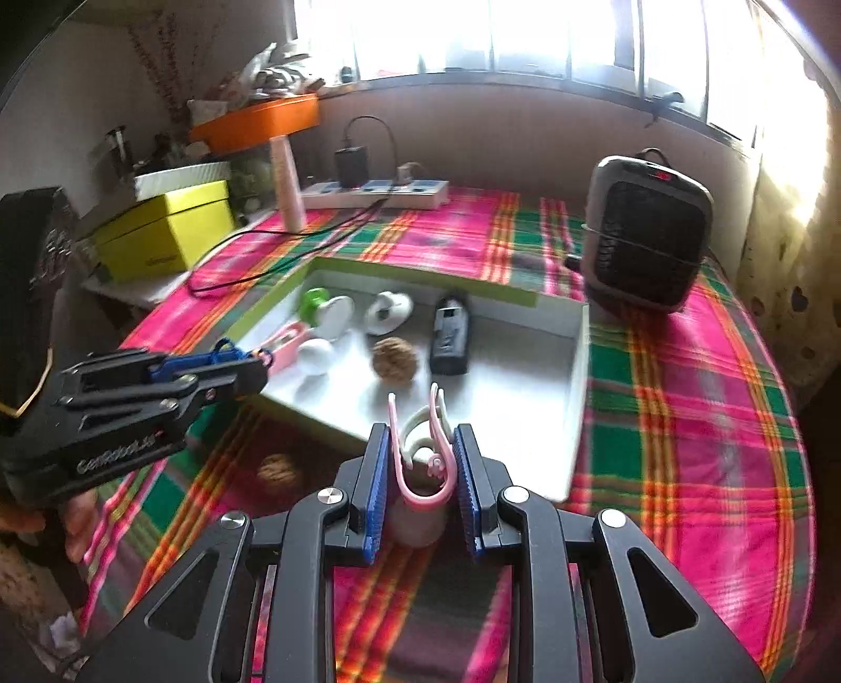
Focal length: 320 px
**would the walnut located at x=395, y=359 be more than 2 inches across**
nope

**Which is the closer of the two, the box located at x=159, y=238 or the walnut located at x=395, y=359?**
the walnut

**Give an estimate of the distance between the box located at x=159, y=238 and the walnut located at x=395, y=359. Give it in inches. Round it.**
about 18 inches

